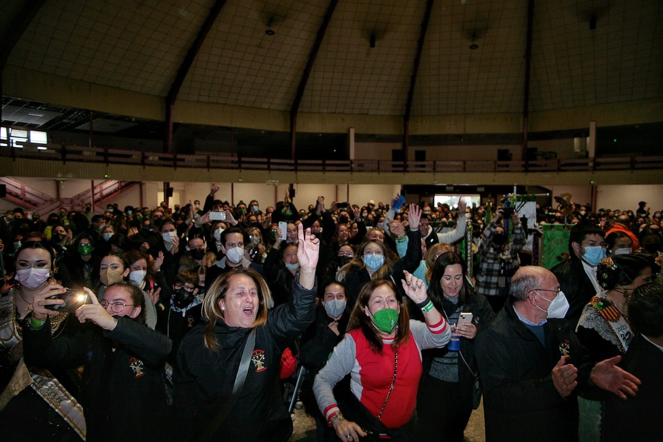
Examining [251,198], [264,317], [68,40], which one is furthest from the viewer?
[251,198]

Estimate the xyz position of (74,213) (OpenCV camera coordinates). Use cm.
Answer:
(-727, -21, 1138)

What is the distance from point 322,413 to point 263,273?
8.44ft

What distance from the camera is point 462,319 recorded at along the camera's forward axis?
271 cm

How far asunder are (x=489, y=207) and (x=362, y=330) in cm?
602

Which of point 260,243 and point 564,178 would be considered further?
point 564,178

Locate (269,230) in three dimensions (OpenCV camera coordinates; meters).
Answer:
(-1.22, 0.19, 7.94)

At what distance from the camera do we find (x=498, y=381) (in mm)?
2383

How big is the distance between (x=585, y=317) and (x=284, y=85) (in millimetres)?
21037

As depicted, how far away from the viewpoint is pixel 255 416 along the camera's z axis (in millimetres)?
2283

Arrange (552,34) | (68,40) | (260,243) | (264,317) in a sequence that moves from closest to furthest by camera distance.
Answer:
(264,317), (260,243), (68,40), (552,34)

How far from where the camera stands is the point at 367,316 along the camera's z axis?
2.69 m

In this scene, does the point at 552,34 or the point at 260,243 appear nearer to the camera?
the point at 260,243

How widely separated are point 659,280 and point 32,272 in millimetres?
4677

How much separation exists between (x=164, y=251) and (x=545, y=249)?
21.6ft

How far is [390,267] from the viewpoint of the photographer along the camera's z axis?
168 inches

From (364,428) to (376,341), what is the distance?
21.0 inches

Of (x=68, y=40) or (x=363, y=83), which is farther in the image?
(x=363, y=83)

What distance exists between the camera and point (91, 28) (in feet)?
50.9

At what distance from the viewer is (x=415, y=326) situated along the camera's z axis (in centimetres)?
281

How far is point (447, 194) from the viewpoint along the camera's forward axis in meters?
25.4

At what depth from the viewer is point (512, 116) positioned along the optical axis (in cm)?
2344

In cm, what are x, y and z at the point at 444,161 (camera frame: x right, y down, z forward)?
(645, -342, 2297)
